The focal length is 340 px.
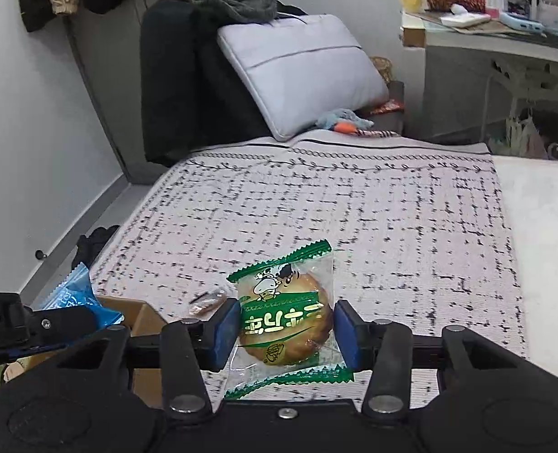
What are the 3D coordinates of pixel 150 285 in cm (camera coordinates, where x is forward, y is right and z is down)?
(48.7, -19.6, 9.1)

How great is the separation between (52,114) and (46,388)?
5.399 ft

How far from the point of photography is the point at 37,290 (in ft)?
3.99

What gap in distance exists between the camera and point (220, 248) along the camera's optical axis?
50.6cm

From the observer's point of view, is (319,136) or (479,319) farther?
(319,136)

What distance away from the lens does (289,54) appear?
683mm

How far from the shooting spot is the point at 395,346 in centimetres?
7.9

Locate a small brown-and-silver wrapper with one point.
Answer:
(208,304)

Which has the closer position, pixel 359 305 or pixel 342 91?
pixel 359 305

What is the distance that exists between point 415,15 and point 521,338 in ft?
2.09

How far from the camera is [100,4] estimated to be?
0.95 metres

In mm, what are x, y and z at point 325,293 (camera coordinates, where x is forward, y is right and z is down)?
(139, 19, 28)

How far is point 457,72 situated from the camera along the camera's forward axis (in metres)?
0.83

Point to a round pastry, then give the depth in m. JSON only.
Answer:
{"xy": [285, 318], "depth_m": 0.130}

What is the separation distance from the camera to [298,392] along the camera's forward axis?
31.5 cm

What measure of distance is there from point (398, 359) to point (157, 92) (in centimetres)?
72.9

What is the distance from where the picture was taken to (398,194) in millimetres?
506

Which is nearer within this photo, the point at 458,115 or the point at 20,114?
the point at 458,115

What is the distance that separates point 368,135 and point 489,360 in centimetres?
60.6
